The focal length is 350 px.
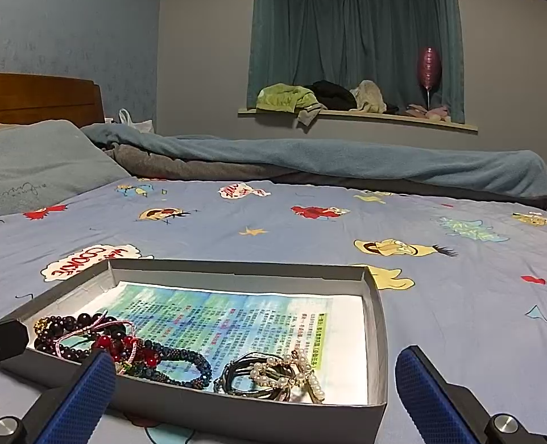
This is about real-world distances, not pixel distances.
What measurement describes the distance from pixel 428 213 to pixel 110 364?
0.79m

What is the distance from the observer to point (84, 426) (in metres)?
0.07

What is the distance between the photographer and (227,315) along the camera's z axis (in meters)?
0.31

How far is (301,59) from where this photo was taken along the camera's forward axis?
271.9cm

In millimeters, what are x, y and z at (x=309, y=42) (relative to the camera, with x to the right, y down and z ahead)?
(315, -1524, 2678)

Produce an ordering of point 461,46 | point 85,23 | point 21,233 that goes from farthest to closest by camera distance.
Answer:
point 461,46 > point 85,23 > point 21,233

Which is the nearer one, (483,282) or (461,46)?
(483,282)

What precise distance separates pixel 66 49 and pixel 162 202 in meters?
1.39

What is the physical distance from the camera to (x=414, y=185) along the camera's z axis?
3.502ft

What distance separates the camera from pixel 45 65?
137.0 cm

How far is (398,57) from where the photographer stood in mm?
2561

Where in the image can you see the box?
[257,418]

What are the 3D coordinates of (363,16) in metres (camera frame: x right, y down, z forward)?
(0.772, -1.755, 2.532)

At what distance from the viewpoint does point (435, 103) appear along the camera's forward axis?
96.73 inches

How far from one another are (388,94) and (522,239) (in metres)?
2.39

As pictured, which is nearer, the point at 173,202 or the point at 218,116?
the point at 173,202

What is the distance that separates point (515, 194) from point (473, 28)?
1.62m

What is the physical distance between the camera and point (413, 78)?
256.9 centimetres
